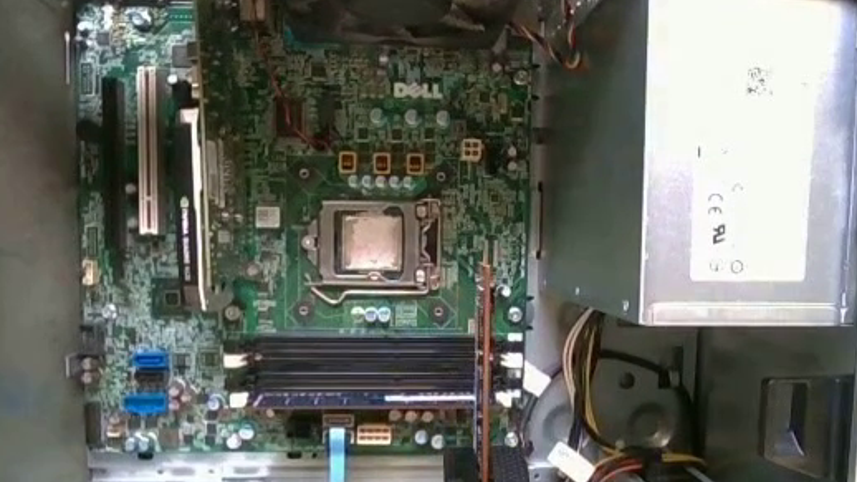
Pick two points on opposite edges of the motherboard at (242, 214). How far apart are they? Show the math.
Real size ≈ 24.5 cm
Endpoints: (79, 211), (528, 220)
Size in the image = √((528 − 79)² + (220 − 211)²) = 449 px
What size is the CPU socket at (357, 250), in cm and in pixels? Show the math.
Real size ≈ 7.3 cm
Endpoints: (307, 252), (439, 249)
Size in the image = √((439 − 307)² + (252 − 249)²) = 132 px
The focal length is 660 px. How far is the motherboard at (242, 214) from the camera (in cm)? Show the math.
Distance = focal length × real size / size in the image = 660 × 24.5 / 449 = 36.0 cm
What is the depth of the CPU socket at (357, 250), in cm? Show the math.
Distance = focal length × real size / size in the image = 660 × 7.3 / 132 = 36.5 cm
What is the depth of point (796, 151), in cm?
23.0
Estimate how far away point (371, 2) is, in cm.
25.6
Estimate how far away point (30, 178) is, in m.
0.308
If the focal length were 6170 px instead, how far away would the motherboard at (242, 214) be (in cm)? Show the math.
Distance = focal length × real size / size in the image = 6170 × 24.5 / 449 = 336.7 cm
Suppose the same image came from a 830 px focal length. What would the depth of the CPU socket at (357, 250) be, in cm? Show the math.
Distance = focal length × real size / size in the image = 830 × 7.3 / 132 = 45.9 cm
